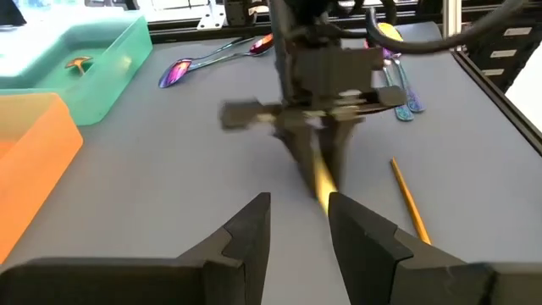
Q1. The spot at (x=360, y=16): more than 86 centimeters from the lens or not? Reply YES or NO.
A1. NO

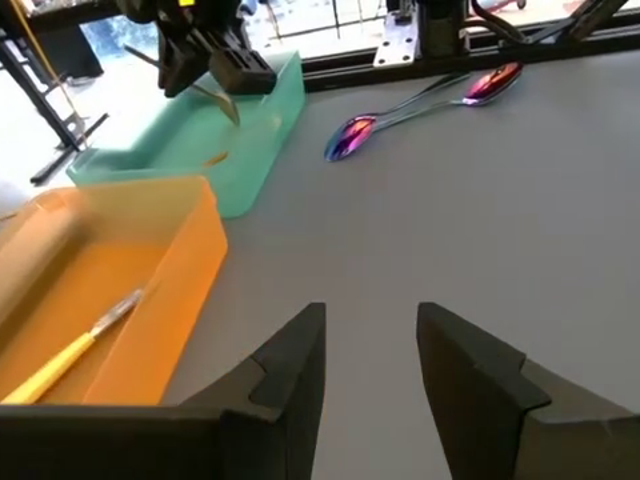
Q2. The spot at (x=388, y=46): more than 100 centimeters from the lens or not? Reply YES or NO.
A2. NO

